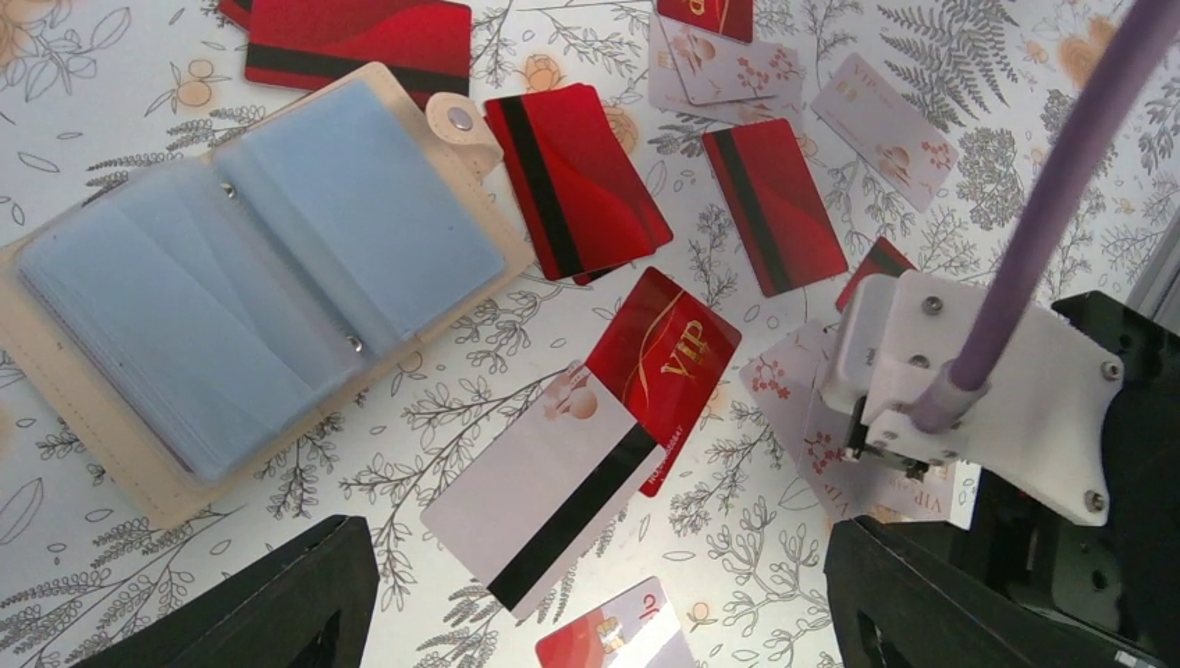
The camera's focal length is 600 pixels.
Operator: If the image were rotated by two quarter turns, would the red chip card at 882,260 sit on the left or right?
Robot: Left
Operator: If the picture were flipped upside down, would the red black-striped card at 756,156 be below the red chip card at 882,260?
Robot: Yes
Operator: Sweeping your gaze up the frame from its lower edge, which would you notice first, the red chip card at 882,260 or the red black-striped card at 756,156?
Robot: The red chip card
